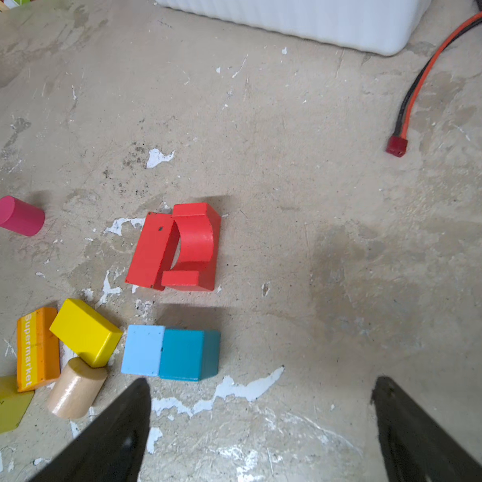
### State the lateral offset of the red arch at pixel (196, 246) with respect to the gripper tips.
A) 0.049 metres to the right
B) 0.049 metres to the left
B) 0.049 metres to the left

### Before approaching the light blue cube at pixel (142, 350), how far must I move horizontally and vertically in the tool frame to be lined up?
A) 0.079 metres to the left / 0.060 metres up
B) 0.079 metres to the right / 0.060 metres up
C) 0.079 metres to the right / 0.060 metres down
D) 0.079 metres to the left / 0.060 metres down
D) 0.079 metres to the left / 0.060 metres down

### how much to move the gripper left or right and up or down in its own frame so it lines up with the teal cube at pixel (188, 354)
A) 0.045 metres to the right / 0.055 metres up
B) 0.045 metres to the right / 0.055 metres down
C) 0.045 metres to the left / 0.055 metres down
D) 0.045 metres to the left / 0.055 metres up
C) 0.045 metres to the left / 0.055 metres down

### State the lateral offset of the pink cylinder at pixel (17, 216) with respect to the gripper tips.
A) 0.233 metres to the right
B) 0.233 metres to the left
B) 0.233 metres to the left

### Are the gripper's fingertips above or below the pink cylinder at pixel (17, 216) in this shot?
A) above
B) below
B) below

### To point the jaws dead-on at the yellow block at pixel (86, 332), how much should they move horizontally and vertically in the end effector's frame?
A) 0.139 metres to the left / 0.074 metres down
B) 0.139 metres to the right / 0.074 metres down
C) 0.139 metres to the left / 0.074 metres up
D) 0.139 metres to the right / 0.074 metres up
A) 0.139 metres to the left / 0.074 metres down

